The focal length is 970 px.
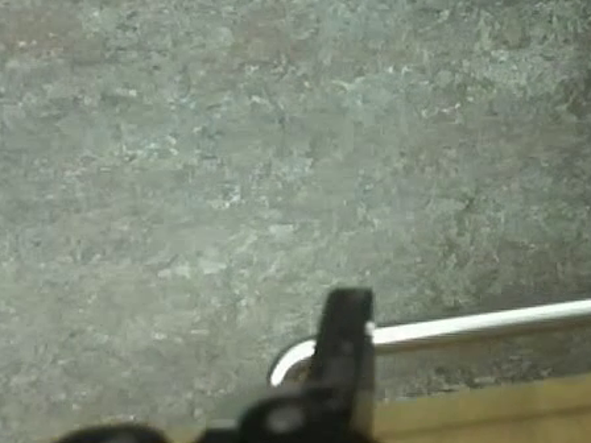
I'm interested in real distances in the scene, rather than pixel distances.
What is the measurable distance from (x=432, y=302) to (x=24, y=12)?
556 mm

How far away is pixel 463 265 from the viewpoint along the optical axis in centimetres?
101.7

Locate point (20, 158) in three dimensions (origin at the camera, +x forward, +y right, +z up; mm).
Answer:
(1128, -298, 70)

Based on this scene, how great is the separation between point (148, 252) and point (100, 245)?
2.12 inches

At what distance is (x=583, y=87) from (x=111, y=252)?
543mm

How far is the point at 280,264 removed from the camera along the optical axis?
1062 millimetres

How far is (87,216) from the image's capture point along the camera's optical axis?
1.11 meters

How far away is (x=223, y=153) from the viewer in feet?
3.54

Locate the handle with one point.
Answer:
[532, 321]

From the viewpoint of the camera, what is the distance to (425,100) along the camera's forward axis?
3.376 ft

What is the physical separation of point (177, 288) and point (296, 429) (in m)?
0.98

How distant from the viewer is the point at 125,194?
43.35 inches

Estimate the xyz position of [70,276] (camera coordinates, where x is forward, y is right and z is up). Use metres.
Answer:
(1.113, -0.241, -0.059)

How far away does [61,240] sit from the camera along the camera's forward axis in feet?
3.66

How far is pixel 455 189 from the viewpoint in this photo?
102.1cm
